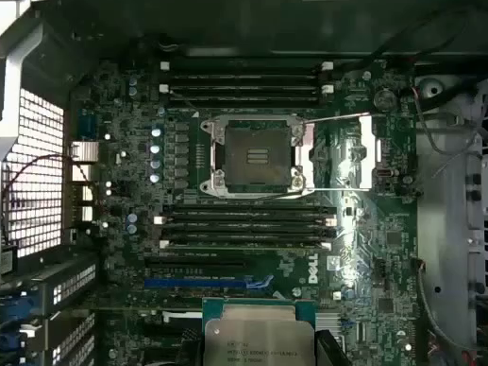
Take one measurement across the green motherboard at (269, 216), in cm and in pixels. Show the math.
True span: about 30.0 cm
Endpoints: (75, 219), (416, 215)
Apparent span = sqrt((416 - 75)^2 + (219 - 215)^2) = 341 px
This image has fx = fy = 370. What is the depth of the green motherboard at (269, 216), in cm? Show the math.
Distance = focal length * true span / apparent span = 370 * 30.0 / 341 = 32.6 cm
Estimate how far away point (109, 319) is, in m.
0.333
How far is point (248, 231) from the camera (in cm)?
33.0
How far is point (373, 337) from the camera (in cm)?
32.4
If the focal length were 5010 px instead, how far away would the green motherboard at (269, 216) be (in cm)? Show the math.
Distance = focal length * true span / apparent span = 5010 * 30.0 / 341 = 440.8 cm
